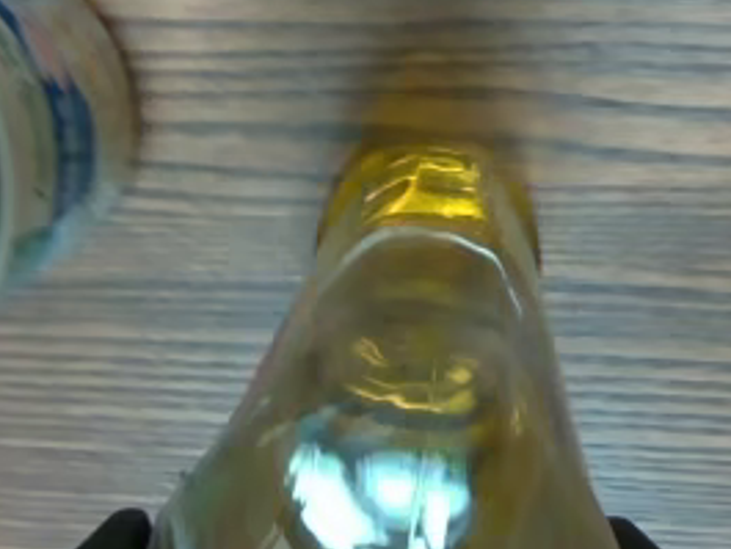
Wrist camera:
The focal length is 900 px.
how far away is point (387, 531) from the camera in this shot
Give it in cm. That's 7.7cm.
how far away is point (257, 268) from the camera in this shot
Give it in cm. That's 19.6cm.
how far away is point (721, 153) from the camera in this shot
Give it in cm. That's 17.7cm.
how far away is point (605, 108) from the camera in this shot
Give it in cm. That's 17.7cm.
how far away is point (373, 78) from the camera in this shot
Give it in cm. That's 18.0cm.
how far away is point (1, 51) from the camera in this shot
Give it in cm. That's 13.6cm.
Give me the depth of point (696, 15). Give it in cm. Point (696, 15) sits about 16.9cm away.
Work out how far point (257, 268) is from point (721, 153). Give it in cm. They're about 10.0cm apart.
